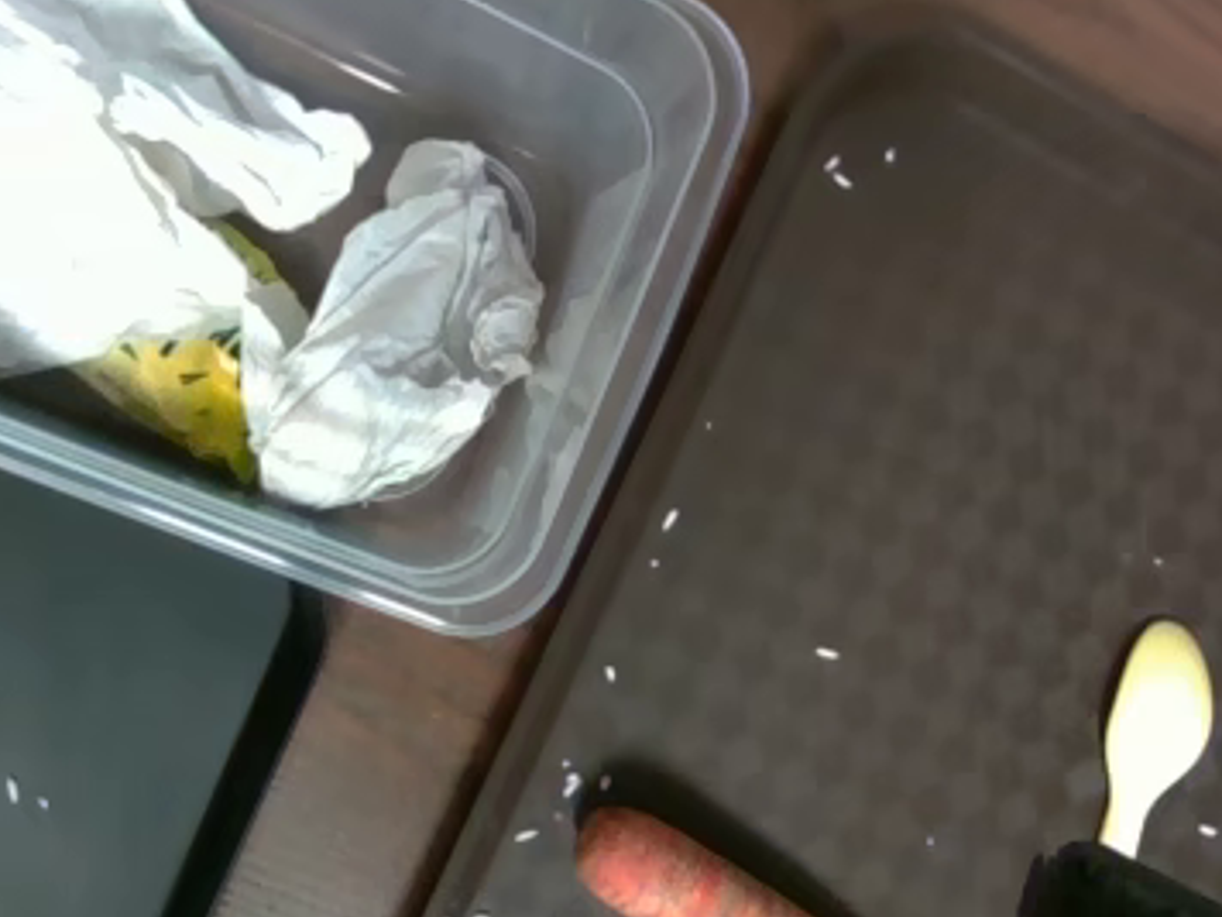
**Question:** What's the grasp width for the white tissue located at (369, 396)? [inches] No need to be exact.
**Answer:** Maybe 2 in.

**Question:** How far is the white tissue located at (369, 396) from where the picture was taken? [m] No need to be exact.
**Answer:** It's about 0.26 m away.

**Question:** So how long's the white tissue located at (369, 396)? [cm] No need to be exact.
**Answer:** Somewhere around 9 cm.

